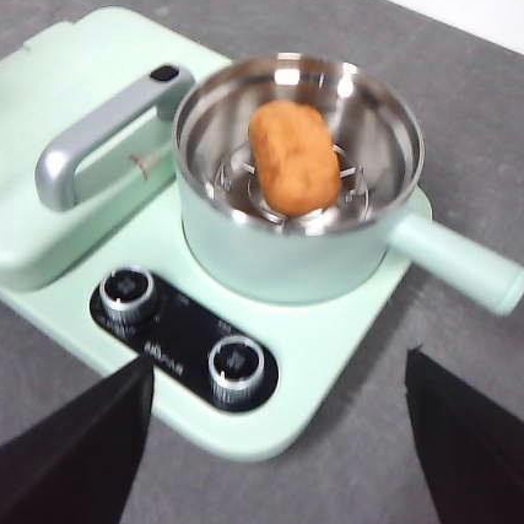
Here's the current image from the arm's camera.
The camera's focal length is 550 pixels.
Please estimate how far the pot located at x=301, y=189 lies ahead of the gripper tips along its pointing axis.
About 21.8 cm, forward only.

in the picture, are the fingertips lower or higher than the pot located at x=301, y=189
The fingertips are lower in the picture.

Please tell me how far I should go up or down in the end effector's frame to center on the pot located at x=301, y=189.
The gripper should go 2.2 cm down.

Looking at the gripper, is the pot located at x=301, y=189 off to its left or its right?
Hmm, right.

